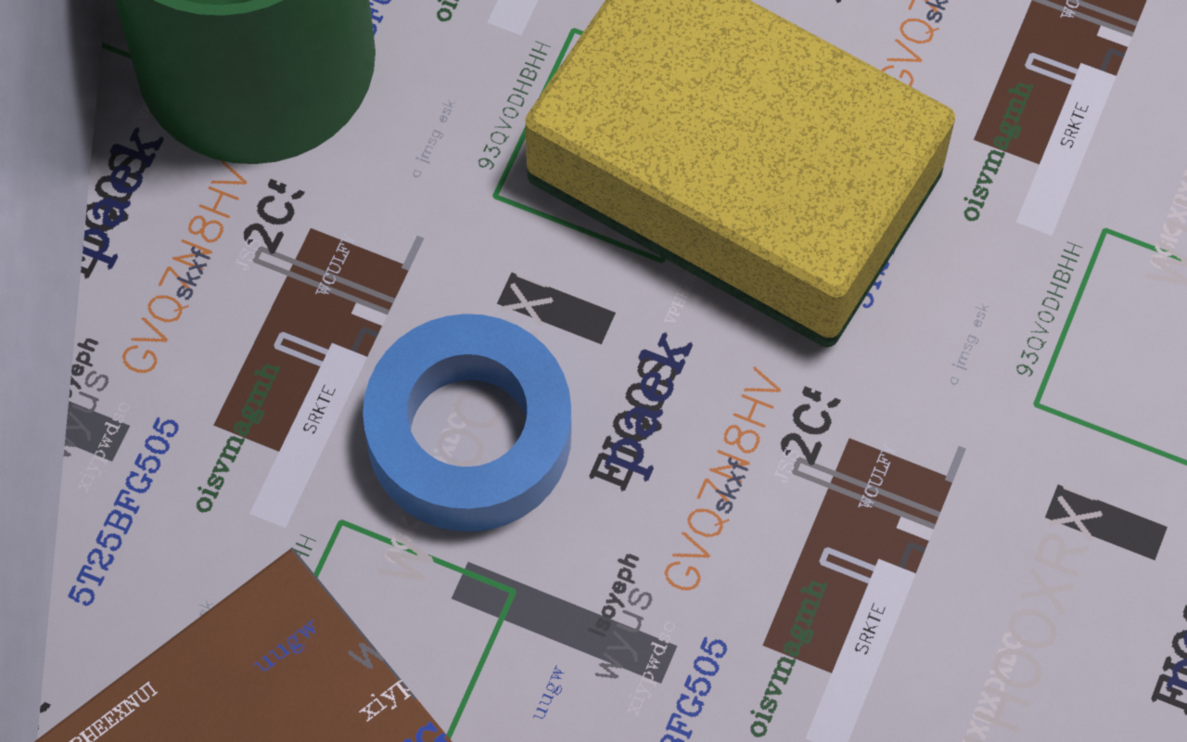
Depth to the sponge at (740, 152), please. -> Somewhere near 886 mm.
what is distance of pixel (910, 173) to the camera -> About 884 mm from the camera.
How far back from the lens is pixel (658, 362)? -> I'd estimate 906 mm.
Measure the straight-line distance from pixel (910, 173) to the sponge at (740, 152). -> It's about 46 mm.
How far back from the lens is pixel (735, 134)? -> Pixel (735, 134) sits about 888 mm away.
